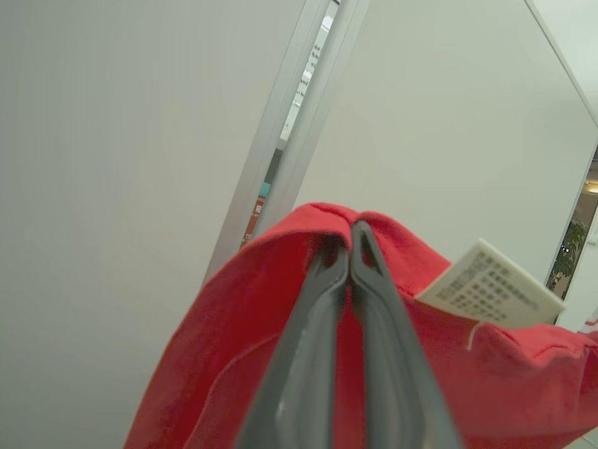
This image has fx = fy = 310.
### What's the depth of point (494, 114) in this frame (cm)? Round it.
59 centimeters, roughly.

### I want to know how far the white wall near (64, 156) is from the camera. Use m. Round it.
0.34 meters, roughly.

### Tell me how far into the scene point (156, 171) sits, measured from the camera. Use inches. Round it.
Somewhere near 15 inches.

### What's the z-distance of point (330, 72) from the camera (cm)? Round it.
The depth is 41 centimeters.

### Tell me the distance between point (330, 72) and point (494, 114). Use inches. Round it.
Approximately 16 inches.

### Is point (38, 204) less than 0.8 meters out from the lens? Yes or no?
yes

